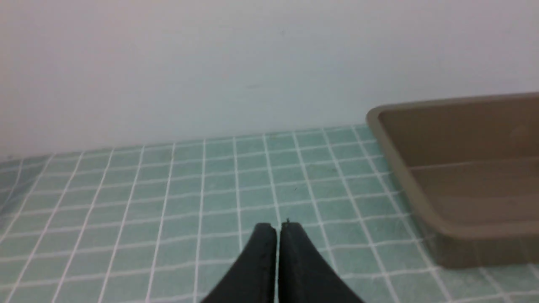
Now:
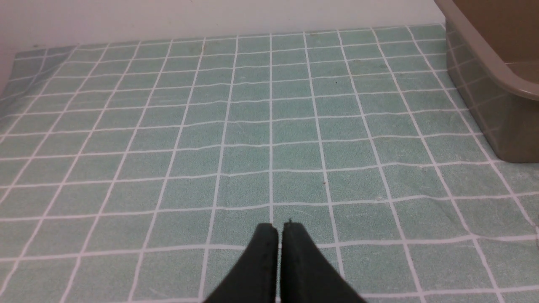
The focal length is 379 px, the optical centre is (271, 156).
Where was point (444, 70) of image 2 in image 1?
[386, 173]
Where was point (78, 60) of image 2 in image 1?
[53, 172]
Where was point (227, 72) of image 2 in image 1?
[197, 180]
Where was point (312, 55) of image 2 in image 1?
[272, 159]
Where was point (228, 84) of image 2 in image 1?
[199, 193]
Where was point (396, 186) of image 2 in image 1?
hidden
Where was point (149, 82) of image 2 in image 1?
[124, 194]
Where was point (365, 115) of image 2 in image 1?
[323, 223]
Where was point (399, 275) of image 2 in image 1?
out of view
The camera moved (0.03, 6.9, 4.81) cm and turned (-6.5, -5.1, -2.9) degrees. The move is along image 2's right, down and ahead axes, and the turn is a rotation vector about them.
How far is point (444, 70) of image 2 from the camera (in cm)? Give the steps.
Same point in image 1: (386, 173)
Lens distortion: small
Without the rotation = (386, 173) rotated by (6.5, 5.1, 2.9) degrees = (424, 137)
Parallax in y = 137 − 70 = 67 px
Pixels from centre = 137 − 156 = -19 px
Depth = (focal length × move down − pixels from centre × move ahead) ÷ parallax = (379 × 6.9 − (-19) × 4.81) ÷ 67 = (2615.1 − (-91.39)) ÷ 67 = 2706.49 ÷ 67 = 40.4 cm
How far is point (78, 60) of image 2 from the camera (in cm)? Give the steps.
Same point in image 1: (53, 172)
Lens distortion: small
Without the rotation = (53, 172) rotated by (6.5, 5.1, 2.9) degrees = (96, 119)
Parallax in y = 119 − 60 = 59 px
Pixels from centre = 119 − 156 = -37 px
Depth = (focal length × move down − pixels from centre × move ahead) ÷ parallax = (379 × 6.9 − (-37) × 4.81) ÷ 59 = (2615.1 − (-177.97)) ÷ 59 = 2793.07 ÷ 59 = 47.3 cm
